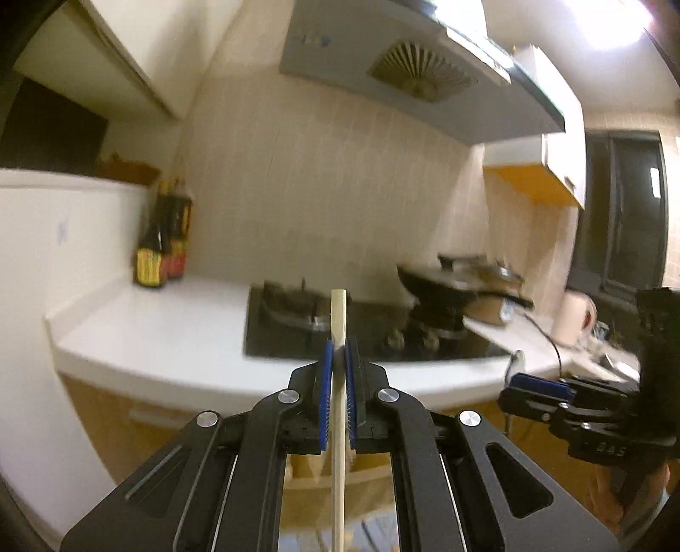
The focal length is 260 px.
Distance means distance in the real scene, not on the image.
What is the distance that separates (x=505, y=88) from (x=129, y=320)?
112.8 cm

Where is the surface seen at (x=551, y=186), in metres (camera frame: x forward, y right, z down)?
(0.865, 0.991, -0.447)

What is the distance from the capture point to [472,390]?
0.460 m

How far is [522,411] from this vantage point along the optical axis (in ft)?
0.409

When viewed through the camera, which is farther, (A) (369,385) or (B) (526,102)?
(B) (526,102)

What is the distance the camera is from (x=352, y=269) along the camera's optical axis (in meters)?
0.971

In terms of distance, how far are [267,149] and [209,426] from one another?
2.905ft

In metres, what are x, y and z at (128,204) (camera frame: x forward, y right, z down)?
(0.456, -0.509, -0.188)

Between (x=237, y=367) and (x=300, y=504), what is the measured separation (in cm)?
23.1

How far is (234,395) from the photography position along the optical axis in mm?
312

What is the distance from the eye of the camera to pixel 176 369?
0.309m

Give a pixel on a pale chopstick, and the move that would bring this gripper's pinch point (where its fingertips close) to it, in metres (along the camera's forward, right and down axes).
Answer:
(338, 322), offset (-0.003, 0.000, -0.015)

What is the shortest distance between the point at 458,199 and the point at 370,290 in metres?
0.569

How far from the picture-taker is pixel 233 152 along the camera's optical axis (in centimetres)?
74.2

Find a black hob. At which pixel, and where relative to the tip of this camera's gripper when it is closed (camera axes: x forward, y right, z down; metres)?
[365, 335], offset (0.475, 0.061, 0.091)

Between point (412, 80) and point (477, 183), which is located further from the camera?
point (477, 183)

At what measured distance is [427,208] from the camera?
0.995 meters

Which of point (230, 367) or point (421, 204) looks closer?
point (230, 367)

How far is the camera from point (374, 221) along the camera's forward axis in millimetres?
946
